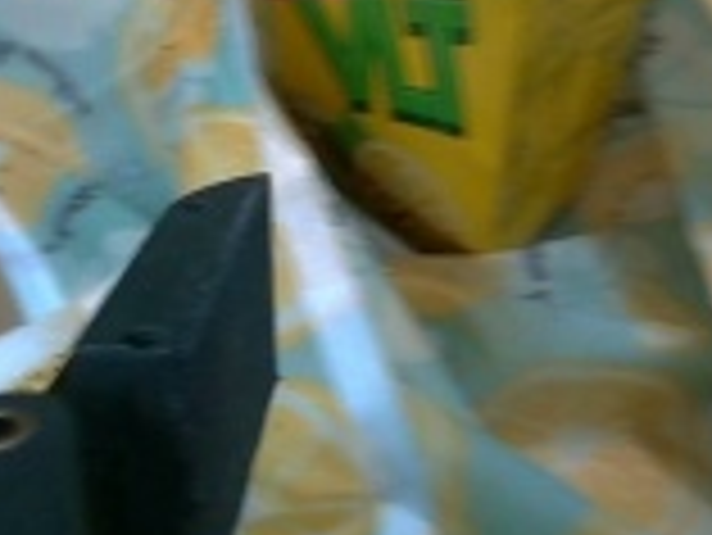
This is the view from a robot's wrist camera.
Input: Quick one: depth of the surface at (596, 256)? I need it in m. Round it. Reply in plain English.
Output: The range from the camera to the surface at (596, 256) is 0.22 m.
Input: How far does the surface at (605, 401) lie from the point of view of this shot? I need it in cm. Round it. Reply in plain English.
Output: From where the picture was taken, the surface at (605, 401) is about 21 cm away.
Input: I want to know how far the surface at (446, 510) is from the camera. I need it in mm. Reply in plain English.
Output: From where the picture was taken, the surface at (446, 510) is about 168 mm away.
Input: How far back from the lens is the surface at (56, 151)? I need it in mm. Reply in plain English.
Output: The surface at (56, 151) sits 234 mm from the camera.
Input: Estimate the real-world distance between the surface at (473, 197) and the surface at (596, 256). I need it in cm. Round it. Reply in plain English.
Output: The direct distance between the surface at (473, 197) and the surface at (596, 256) works out to 4 cm.
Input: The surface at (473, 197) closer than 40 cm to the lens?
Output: yes
